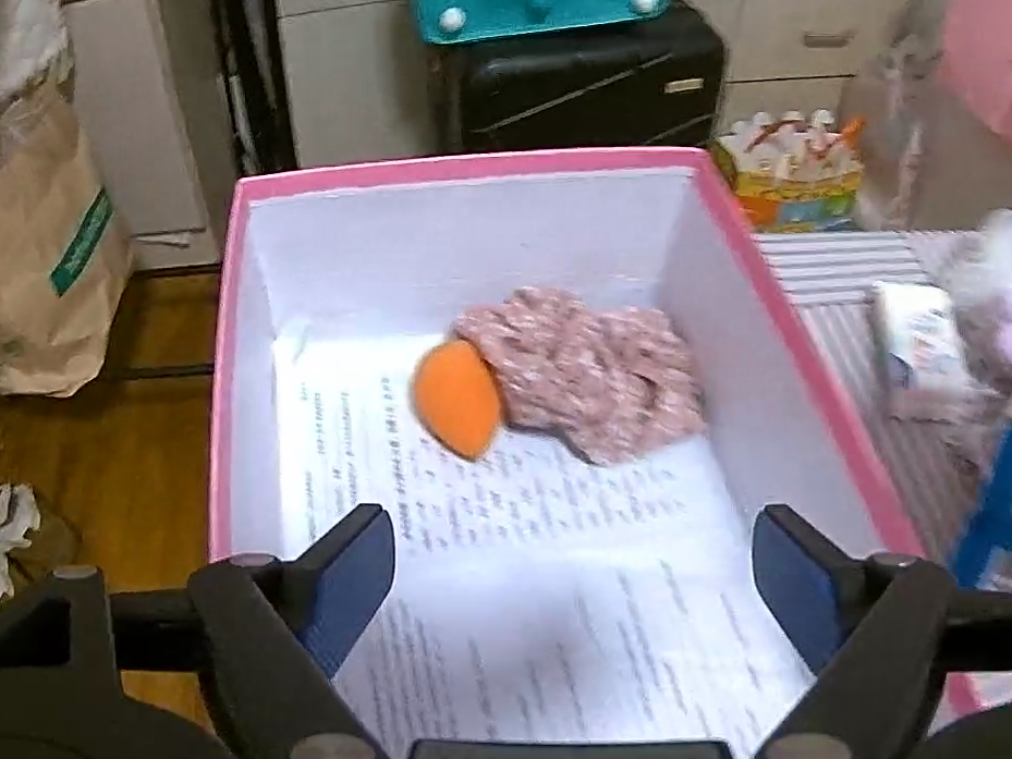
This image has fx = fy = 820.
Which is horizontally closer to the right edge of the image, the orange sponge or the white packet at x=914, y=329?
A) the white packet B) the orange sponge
A)
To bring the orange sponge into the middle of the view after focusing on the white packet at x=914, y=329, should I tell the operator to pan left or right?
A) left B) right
A)
